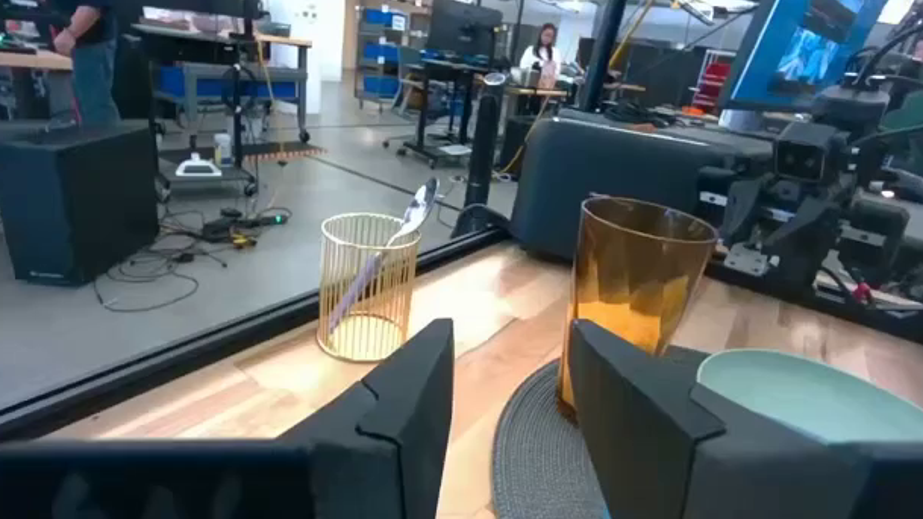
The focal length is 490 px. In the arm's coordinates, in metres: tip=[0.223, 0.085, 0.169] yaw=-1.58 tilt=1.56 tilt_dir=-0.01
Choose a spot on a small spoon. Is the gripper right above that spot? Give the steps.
Small spoon: at (414, 216)
Spot straight below the gripper: below the image
Error right in the image ≈ -0.045 m
Error up in the image ≈ 0.293 m
Image right, in the arm's axes = (cos(yaw), sin(yaw)) = (cos(-1.58), sin(-1.58)) = (-0.009, -1.000)
Image up, in the arm's axes = (-sin(yaw), cos(yaw)) = (1.000, -0.009)
Move = error right × image right + error up × image up = -0.045 × (-0.009, -1.000) + 0.293 × (1.000, -0.009) = (0.293, 0.042) m
Goal = tip + move = (0.223, 0.085) + (0.293, 0.042) = (0.516, 0.127) m
Length of the move = √(0.293² + 0.042²) = 0.296 m
Lined up (within 0.02 m)? 0.296 ≥ 0.02, so no
